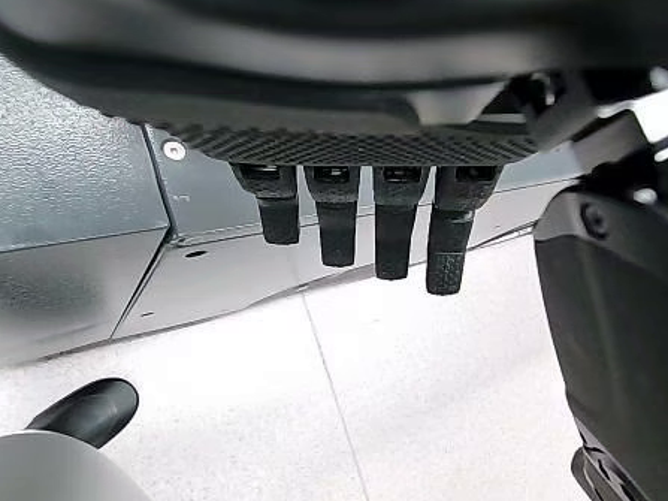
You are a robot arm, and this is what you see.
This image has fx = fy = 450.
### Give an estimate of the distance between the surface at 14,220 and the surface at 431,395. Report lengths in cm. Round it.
around 70 centimeters

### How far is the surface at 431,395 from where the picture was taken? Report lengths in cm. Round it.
around 76 centimeters

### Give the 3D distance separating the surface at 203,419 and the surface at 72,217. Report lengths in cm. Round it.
around 45 centimeters

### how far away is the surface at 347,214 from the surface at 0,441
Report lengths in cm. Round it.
around 19 centimeters

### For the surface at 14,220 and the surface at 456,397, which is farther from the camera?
the surface at 456,397

